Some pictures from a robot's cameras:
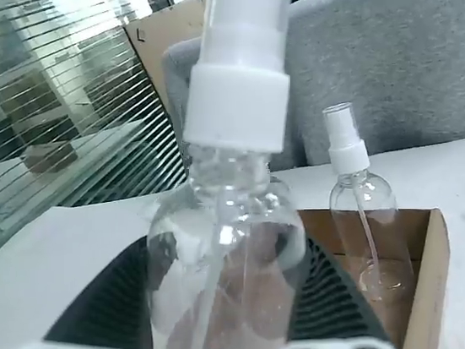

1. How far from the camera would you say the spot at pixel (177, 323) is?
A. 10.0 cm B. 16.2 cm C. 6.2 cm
A
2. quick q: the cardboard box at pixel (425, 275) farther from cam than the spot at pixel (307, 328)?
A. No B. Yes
B
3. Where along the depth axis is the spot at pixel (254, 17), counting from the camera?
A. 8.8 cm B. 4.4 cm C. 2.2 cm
A
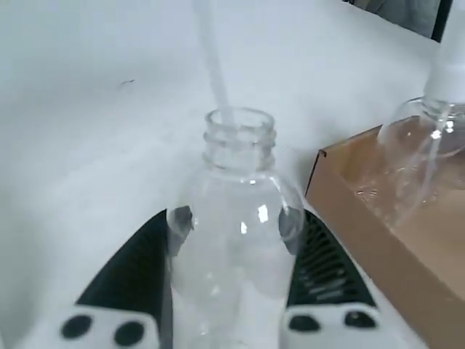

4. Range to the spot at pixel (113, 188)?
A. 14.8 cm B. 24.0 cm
B
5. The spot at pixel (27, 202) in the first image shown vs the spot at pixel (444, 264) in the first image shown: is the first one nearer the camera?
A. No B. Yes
A
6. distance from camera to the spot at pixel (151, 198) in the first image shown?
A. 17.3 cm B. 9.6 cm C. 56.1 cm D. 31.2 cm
C
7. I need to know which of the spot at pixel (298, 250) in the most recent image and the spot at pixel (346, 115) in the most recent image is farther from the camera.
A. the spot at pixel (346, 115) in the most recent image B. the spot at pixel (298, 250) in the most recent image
A
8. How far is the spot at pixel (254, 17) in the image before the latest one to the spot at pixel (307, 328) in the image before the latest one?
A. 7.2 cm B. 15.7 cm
A
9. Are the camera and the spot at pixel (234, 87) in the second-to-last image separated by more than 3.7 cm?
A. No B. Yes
B
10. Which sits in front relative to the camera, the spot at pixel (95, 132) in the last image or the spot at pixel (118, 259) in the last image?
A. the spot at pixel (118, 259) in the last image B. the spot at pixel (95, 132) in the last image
A
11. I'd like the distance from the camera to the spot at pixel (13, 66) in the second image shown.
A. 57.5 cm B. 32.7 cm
B
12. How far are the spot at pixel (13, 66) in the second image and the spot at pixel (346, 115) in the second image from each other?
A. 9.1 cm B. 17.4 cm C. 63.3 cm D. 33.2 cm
D
